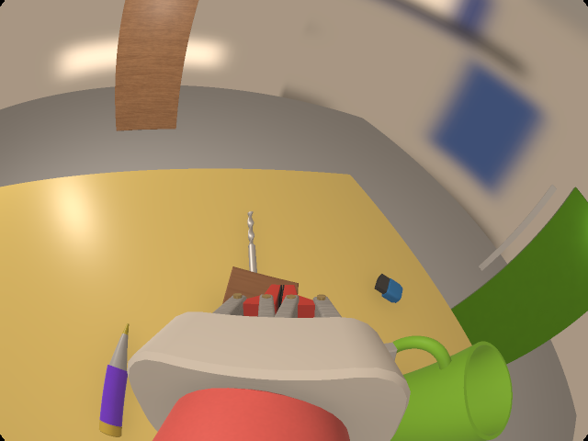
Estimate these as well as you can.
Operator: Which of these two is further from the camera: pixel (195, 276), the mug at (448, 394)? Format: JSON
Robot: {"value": "pixel (195, 276)"}
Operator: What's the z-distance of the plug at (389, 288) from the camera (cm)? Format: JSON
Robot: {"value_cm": 24.4}
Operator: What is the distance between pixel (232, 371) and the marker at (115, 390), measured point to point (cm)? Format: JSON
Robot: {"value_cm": 14.9}
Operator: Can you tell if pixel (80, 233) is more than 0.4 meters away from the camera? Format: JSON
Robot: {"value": false}
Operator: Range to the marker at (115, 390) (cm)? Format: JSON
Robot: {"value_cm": 8.9}
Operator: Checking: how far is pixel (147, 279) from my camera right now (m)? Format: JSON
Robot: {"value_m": 0.175}
